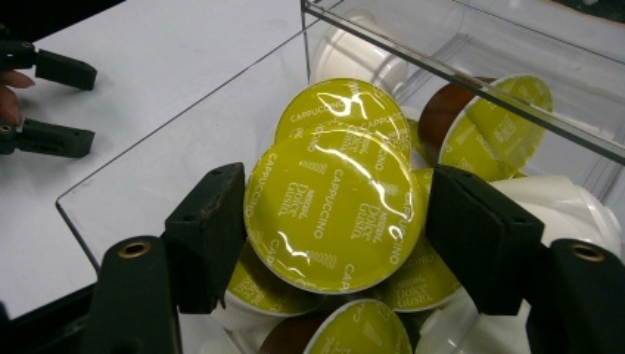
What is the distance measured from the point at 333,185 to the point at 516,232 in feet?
0.136

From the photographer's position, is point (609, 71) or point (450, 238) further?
point (609, 71)

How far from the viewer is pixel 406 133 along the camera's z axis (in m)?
0.119

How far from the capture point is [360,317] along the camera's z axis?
85 mm

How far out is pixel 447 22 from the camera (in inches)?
11.55

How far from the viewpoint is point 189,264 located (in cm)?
6.6

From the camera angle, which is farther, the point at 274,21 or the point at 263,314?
the point at 274,21

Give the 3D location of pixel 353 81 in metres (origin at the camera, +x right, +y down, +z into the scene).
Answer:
(0.016, -0.036, 0.123)

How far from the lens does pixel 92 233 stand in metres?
0.105

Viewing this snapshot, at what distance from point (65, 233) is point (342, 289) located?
213 millimetres

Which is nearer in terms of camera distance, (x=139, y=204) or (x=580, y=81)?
(x=139, y=204)

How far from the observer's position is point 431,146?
0.431 ft

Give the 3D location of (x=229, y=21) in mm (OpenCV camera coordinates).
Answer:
(-87, -163, 334)

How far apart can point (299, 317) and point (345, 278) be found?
0.028m

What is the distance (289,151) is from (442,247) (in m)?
0.047

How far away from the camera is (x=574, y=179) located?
202 mm

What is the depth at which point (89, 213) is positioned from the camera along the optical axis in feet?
0.341

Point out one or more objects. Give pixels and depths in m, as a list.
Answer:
- yellow-green foil lid (335, 205): 0.083 m
